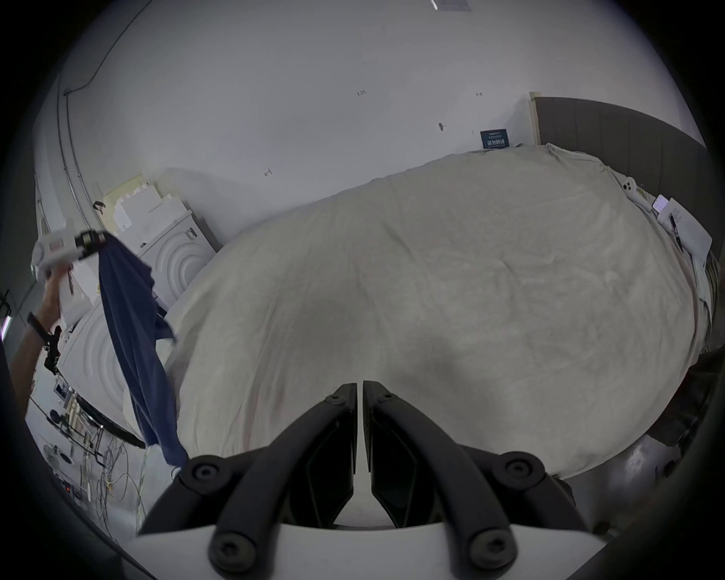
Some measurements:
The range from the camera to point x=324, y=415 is seven centimetres.
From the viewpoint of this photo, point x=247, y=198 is one hundred fourteen centimetres away.
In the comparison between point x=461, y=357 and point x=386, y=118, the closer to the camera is point x=461, y=357.
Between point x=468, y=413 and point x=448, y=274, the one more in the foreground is point x=468, y=413.
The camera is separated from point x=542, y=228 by thirty-three centimetres.
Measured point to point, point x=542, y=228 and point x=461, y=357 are thirty-four centimetres apart.
